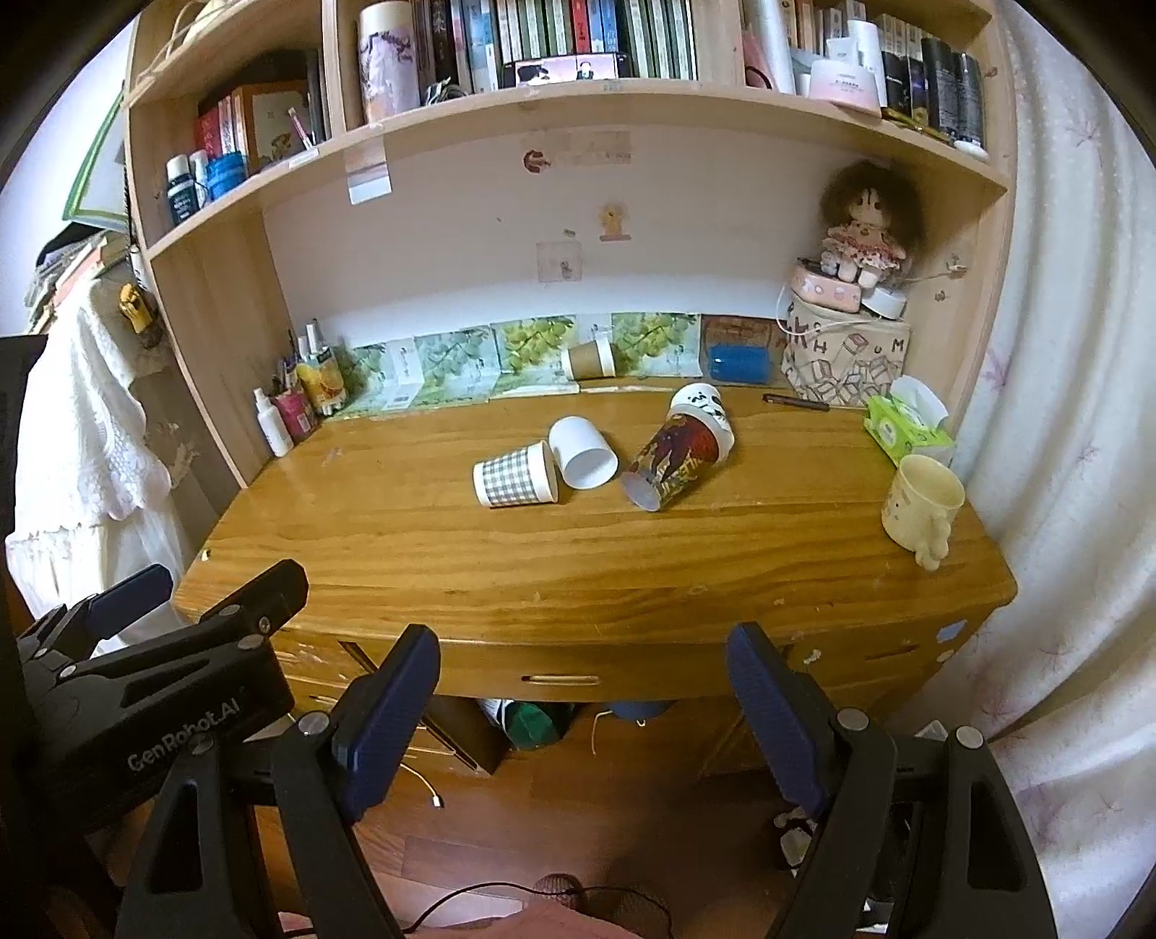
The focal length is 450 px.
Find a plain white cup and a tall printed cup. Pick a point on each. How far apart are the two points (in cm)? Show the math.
Plain white cup: pixel (580, 453), depth: about 50.5 cm
Tall printed cup: pixel (675, 455), depth: about 47.5 cm
Gap in the image plane: about 10.3 cm
Depth gap = 50.5 - 47.5 = 3.0 cm
Total distance = sqrt(gap in the image plane^2 + depth gap^2) = sqrt(10.3^2 + 3.0^2) = 10.7 cm
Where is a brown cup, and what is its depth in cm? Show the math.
Position in the image: (589, 358)
Edges: (562, 361), (614, 355)
Apparent size = sqrt((614 - 562)^2 + (361 - 355)^2) = 52 px
Physical size: about 8.6 cm
Depth = focal length * physical size / apparent size = 450 * 8.6 / 52 = 74.4 cm
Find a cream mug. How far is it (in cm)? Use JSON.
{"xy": [921, 505], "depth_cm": 37.8}
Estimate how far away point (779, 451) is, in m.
0.57
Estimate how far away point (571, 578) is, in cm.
44.2
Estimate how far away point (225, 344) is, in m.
0.53
